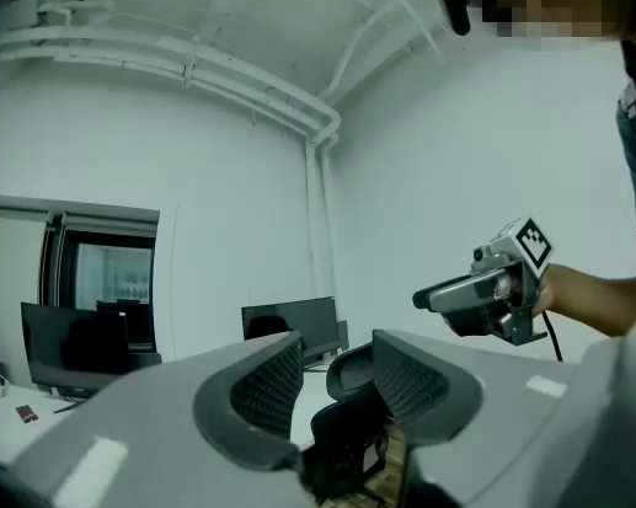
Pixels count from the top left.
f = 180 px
1. In this picture, how far from the camera is the surface at (272, 175)?
1.49 m
2. Which is nearer to us in this shot, the surface at (481, 276) or the surface at (292, 249)?
The surface at (481, 276)
3. For the surface at (395, 276) and the surface at (289, 178), whose distance to the camera is larger?
The surface at (289, 178)
